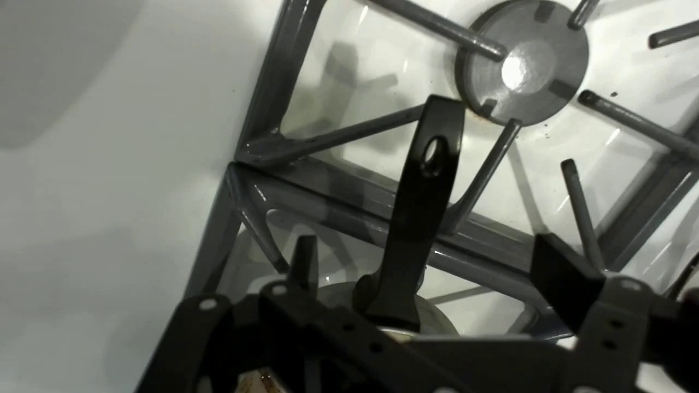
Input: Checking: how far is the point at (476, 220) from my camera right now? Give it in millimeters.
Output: From where the picture was taken, the point at (476, 220) is about 288mm away.
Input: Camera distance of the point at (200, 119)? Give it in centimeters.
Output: Measured from the camera, the point at (200, 119) is 23.2cm away.
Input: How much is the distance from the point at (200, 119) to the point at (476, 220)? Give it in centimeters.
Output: From the point at (200, 119) to the point at (476, 220) it is 19.6cm.
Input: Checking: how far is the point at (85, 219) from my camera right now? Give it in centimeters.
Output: From the viewpoint of this photo, the point at (85, 219) is 25.8cm away.
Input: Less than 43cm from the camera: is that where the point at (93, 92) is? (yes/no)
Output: yes
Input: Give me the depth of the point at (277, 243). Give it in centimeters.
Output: Relative to the camera, the point at (277, 243) sits at a depth of 28.8cm.
